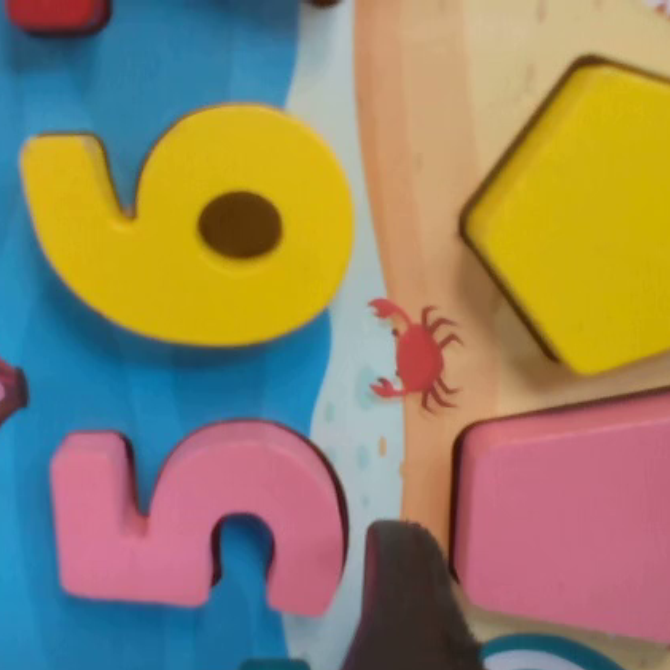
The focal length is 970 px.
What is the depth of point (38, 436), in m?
0.131
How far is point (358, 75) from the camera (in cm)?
11.5
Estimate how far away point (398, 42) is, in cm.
11.4
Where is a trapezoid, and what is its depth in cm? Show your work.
Location: (592, 513)
Edge pixels: (572, 625), (610, 399)
Size in the image = √((610 - 572)² + (625 - 399)²) = 229 px
Physical size ≈ 3.0 cm
Depth = focal length · physical size / size in the image = 970 · 3.0 / 229 = 12.7 cm
